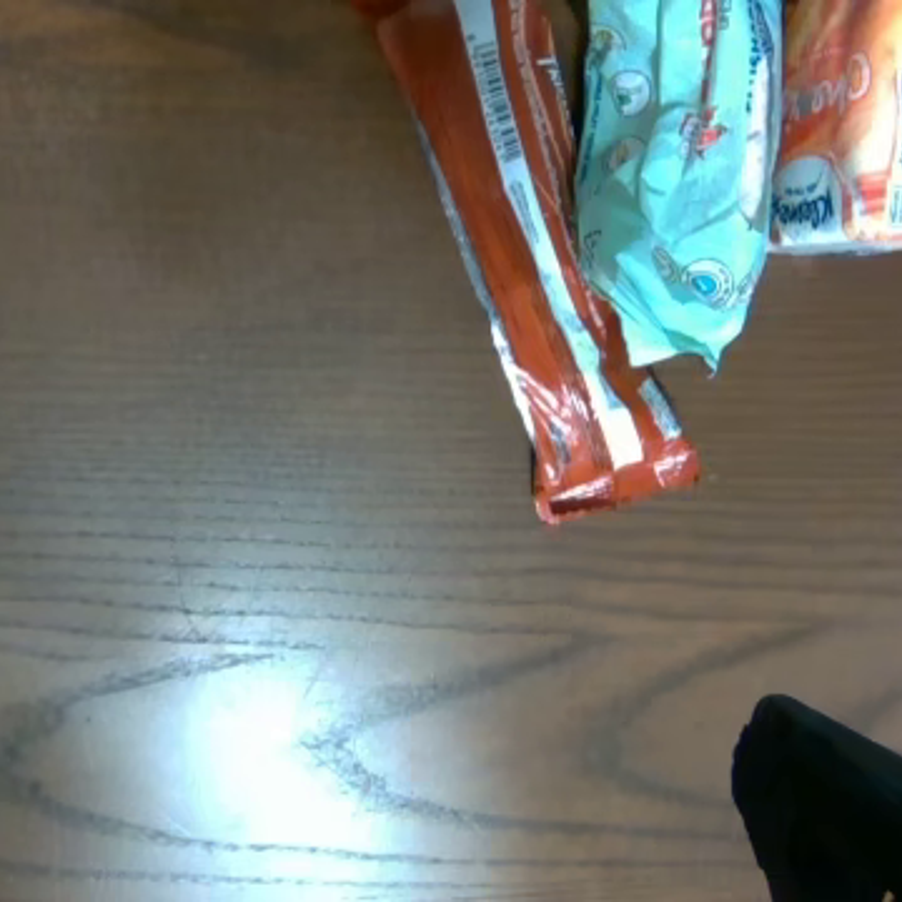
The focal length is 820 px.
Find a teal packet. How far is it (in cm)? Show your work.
Location: (685, 53)
Endpoints: (578, 172), (768, 188)
Apparent span = sqrt((768 - 578)^2 + (188 - 172)^2) = 191 px
Real span: about 4.8 cm
Depth = focal length * real span / apparent span = 820 * 4.8 / 191 = 20.6 cm
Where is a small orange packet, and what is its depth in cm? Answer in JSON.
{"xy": [467, 48], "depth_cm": 21.3}
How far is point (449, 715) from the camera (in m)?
0.282
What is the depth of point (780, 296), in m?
0.265
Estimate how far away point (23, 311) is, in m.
0.238
